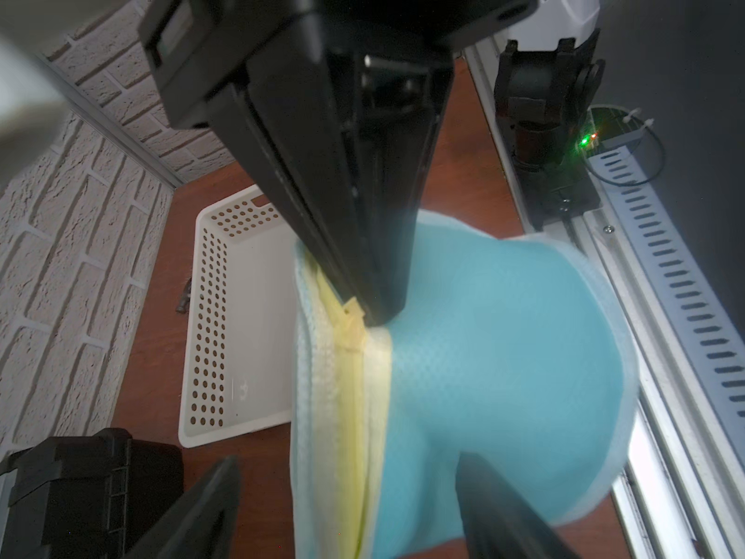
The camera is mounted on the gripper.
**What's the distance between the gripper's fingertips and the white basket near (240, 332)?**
I estimate 45.0 cm.

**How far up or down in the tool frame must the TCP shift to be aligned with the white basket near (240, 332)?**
It's 20.1 cm down in the gripper's frame.

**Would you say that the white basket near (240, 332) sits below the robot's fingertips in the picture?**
No.

